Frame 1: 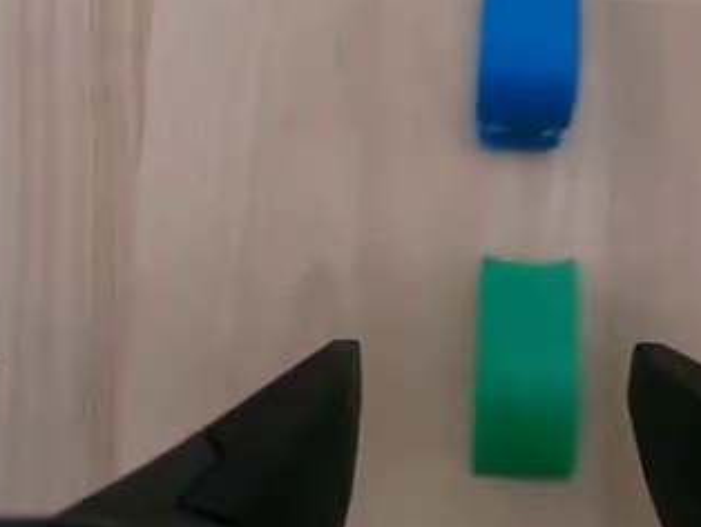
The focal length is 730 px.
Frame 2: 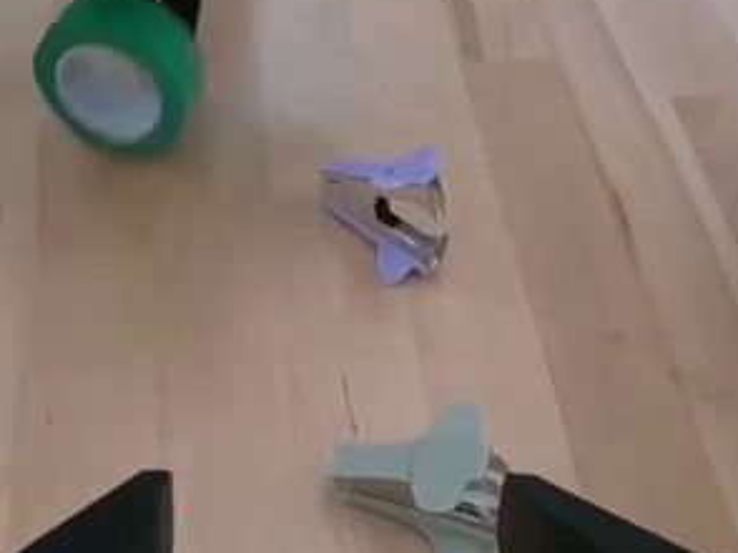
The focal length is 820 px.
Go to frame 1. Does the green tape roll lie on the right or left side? right
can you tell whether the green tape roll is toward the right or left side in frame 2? left
